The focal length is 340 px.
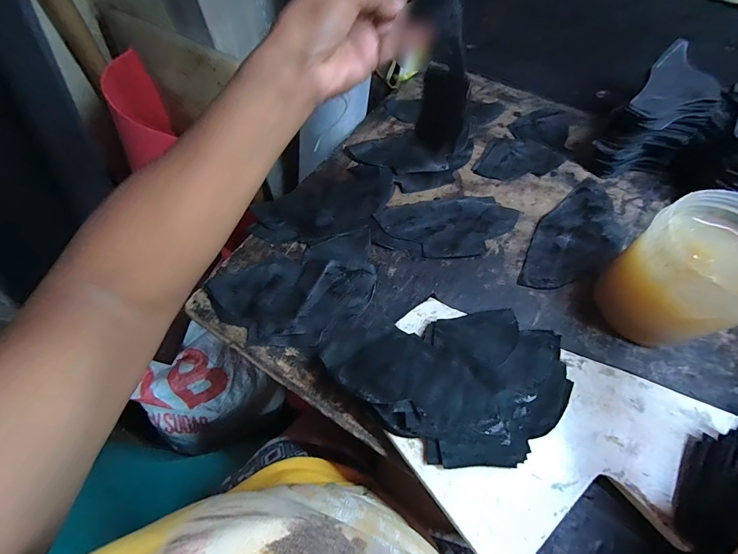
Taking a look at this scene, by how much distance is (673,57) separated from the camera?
44.4 centimetres

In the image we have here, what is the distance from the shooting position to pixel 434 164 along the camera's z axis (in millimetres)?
499

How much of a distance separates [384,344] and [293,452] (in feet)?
0.733

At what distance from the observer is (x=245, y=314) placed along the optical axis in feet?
1.282

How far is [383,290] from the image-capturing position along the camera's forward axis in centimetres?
41.0

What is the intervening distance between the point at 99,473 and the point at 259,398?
0.347 meters

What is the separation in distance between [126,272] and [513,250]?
16.21 inches

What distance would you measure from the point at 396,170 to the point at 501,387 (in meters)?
0.332

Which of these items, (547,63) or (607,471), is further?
(547,63)

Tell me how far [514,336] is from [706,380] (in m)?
0.220

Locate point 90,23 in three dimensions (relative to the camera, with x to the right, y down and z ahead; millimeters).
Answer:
(-483, -441, 583)

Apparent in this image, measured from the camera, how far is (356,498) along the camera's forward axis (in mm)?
303

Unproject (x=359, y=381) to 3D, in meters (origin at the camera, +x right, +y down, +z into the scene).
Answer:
(-0.009, 0.097, 0.312)

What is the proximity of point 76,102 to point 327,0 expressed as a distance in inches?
25.08

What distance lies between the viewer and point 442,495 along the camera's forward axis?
0.291m

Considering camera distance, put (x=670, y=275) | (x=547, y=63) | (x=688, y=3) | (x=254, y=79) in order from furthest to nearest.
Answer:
(x=547, y=63)
(x=688, y=3)
(x=670, y=275)
(x=254, y=79)

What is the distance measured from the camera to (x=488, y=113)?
56.6cm

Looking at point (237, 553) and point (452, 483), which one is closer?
point (237, 553)

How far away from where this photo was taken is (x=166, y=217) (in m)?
0.230

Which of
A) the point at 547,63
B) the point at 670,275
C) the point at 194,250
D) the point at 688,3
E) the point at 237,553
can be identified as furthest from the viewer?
the point at 547,63

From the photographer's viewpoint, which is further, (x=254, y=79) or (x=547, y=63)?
(x=547, y=63)

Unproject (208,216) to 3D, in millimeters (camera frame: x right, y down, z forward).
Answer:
(-117, -44, 245)

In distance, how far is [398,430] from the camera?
11.91 inches
